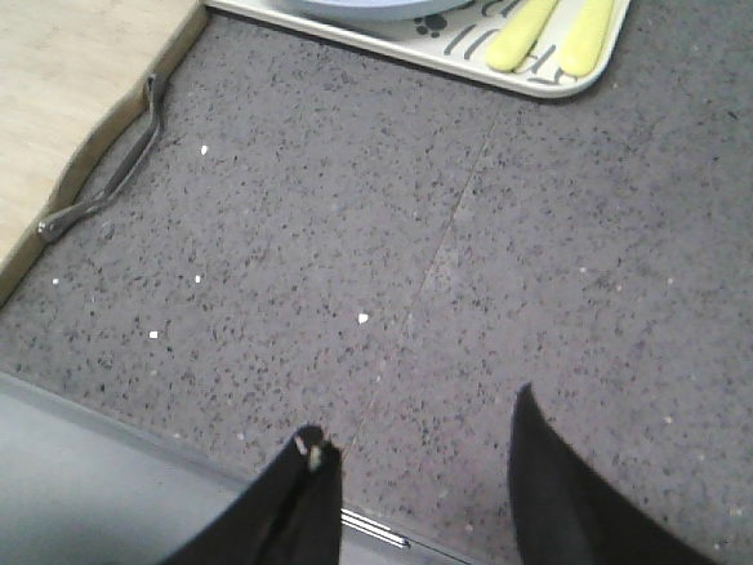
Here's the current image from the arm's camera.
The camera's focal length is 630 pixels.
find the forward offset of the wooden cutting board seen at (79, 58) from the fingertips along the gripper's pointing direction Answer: Around 29.6 cm.
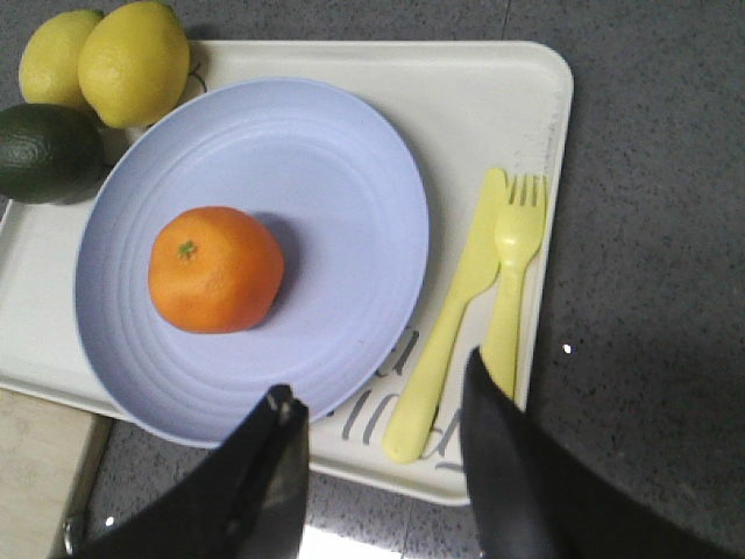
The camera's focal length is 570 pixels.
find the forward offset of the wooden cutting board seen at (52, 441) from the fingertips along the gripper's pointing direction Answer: Around 18.5 cm.
